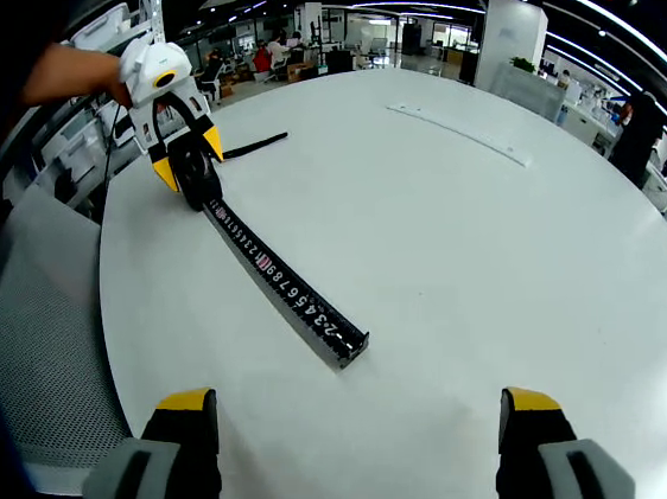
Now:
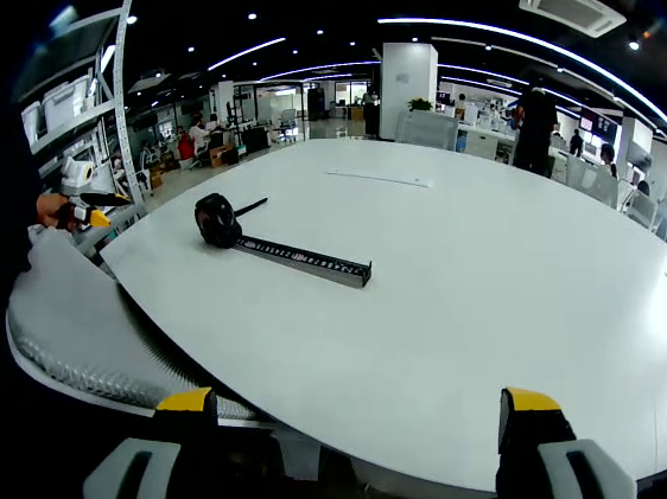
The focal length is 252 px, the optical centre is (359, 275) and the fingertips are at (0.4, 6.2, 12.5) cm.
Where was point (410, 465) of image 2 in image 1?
out of view
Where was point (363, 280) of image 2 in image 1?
[346, 357]
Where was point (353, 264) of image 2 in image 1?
[338, 318]
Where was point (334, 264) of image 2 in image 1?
[308, 303]
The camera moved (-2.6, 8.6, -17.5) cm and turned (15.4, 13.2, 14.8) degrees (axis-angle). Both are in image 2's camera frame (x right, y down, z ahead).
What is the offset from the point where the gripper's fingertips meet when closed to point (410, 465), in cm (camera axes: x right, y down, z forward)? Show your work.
In image 1: out of view, so can't triangulate
Depth ~ 14.7 cm
Right of the camera ~ 3.8 cm
Down from the camera ~ 14.3 cm
From the fingertips = (right, down, depth) - fingertips = (3.8, 14.3, 14.7) - (0.4, 6.2, 12.5) = (3.4, 8.1, 2.2) cm
Is that point where the fingertips would close? no
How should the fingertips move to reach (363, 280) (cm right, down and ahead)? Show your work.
In image 1: (346, 357)
Lens distortion: small
Without the rotation = (346, 357) rotated by (-15.4, -13.2, -14.8) degrees = (316, 454)
Disparity in y = 454 - 280 = 174 px
Pixels from centre = 454 - 275 = 179 px
Depth = (focal length * move down - pixels from centre * move ahead) / disparity = (252 * 8.6 - 179 * (-17.5)) / 174 = (2167.2 - (-3132.5)) / 174 = 5299.7 / 174 = 30.5 cm
Right of the camera = (x - centre x) * depth / focal length = (363 - 359) * 30.5 / 252 = 0.5 cm
Down from the camera = (y - centre y) * depth / focal length = (280 - 275) * 30.5 / 252 = 0.6 cm
From the fingertips = (right, down, depth) - fingertips = (0.5, 0.6, 30.5) - (0.4, 6.2, 12.5) = (0.1, -5.6, 18.0) cm
Is that point where the fingertips would close? no
